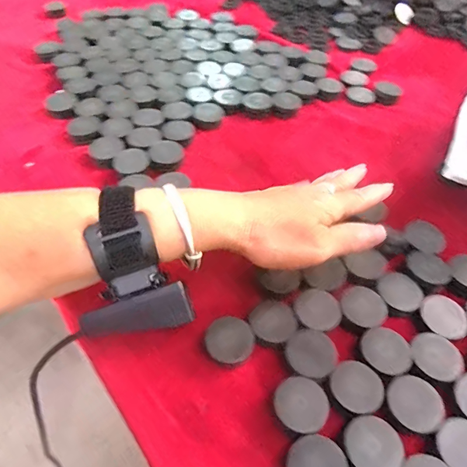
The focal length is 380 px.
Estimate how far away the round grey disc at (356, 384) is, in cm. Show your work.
Edge pixels: (329, 387), (384, 387)
Physical size: about 3.5 cm
Apparent size = 384 - 329 = 55 px
Depth = focal length * physical size / apparent size = 380 * 3.5 / 55 = 24.2 cm
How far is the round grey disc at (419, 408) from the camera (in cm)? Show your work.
Edge pixels: (387, 404), (444, 404)
Physical size: about 3.5 cm
Apparent size = 444 - 387 = 57 px
Depth = focal length * physical size / apparent size = 380 * 3.5 / 57 = 23.3 cm
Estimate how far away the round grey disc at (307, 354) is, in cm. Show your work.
Edge pixels: (284, 354), (337, 354)
Physical size: about 3.6 cm
Apparent size = 337 - 284 = 53 px
Depth = focal length * physical size / apparent size = 380 * 3.6 / 53 = 25.8 cm
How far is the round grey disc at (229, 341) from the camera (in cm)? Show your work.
Edge pixels: (203, 341), (255, 341)
Physical size: about 3.5 cm
Apparent size = 255 - 203 = 52 px
Depth = focal length * physical size / apparent size = 380 * 3.5 / 52 = 25.6 cm
